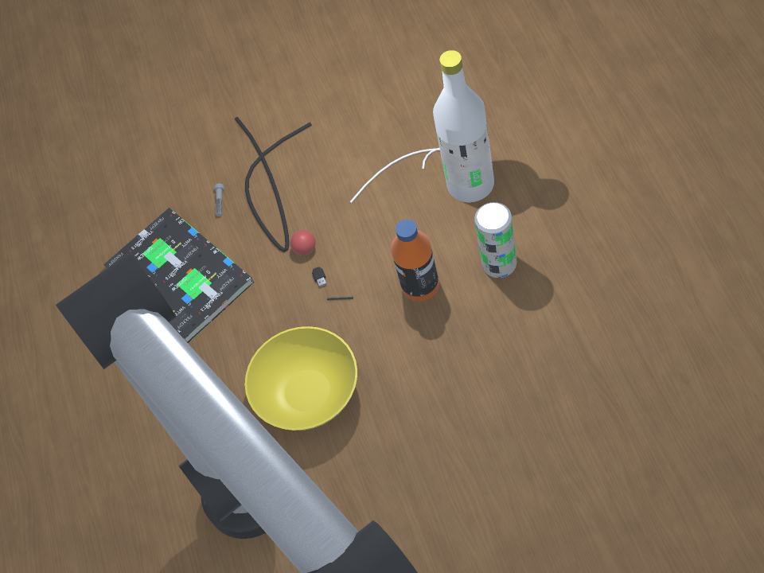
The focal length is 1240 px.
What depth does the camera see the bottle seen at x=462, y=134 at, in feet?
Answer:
6.0ft.
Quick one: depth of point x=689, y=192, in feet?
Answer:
6.3ft.
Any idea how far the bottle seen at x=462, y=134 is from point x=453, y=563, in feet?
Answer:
2.0ft.
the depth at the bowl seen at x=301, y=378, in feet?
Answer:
6.1ft.
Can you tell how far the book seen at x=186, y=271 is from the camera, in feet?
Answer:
6.4ft.
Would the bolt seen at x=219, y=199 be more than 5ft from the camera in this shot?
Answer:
Yes.
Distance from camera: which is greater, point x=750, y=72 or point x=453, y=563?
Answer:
Point x=750, y=72.
